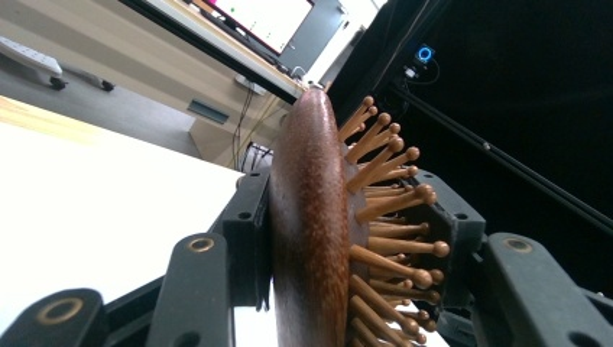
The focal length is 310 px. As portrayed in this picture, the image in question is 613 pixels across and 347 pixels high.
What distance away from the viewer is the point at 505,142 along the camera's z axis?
119.9cm

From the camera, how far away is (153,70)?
1338 mm

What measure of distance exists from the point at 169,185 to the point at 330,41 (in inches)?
212.36

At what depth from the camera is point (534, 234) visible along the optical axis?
107.5 cm

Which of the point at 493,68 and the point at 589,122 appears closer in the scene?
the point at 589,122

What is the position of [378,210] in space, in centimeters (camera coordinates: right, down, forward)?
(2.0, 1.0, 8.8)

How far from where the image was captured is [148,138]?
178.2cm

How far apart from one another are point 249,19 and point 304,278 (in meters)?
1.87

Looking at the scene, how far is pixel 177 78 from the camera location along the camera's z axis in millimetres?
1404

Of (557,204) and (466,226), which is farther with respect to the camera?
(557,204)

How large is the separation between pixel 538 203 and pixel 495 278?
4.160 ft

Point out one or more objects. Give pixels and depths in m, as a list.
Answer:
- brush [311,232]: 0.069 m
- lit screen [263,18]: 1.727 m

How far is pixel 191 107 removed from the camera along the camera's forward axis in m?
1.53

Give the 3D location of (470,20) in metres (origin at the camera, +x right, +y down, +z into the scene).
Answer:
(0.731, -0.683, 1.396)

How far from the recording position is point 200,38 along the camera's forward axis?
102.9 cm

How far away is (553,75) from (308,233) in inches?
57.48

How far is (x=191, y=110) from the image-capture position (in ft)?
5.04

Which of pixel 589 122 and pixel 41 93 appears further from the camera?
pixel 41 93
